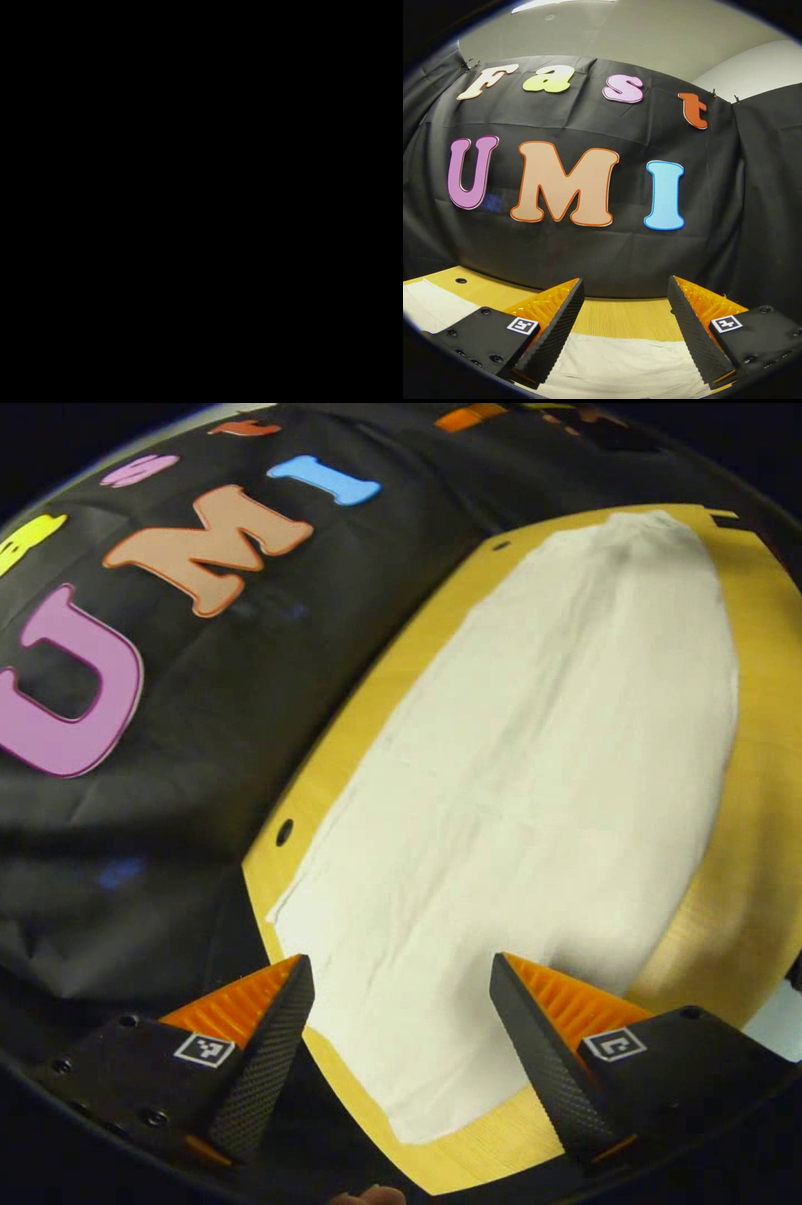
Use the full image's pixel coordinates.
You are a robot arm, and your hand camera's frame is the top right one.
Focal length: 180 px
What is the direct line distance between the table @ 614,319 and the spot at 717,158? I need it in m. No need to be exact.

0.89 meters.

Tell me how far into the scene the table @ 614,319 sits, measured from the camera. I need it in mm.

448 millimeters.

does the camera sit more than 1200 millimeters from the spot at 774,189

No.

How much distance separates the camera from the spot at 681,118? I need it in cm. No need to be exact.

72 centimeters.

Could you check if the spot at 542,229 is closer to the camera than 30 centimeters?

No.

